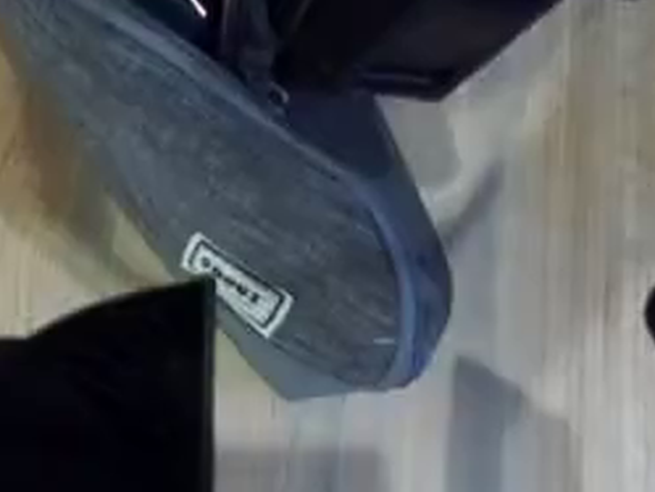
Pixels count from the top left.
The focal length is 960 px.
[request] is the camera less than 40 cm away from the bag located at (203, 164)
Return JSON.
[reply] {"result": true}
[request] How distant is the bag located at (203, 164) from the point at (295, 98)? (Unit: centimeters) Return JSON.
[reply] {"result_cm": 3.4}
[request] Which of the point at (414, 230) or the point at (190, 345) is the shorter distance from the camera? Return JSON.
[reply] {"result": "point at (190, 345)"}
